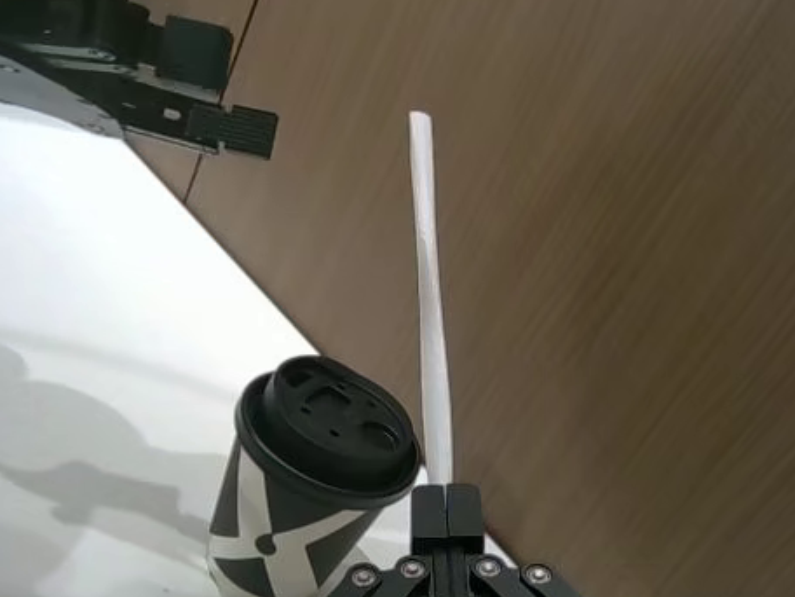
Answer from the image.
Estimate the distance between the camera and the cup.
0.288 m.

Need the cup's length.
0.123 m.

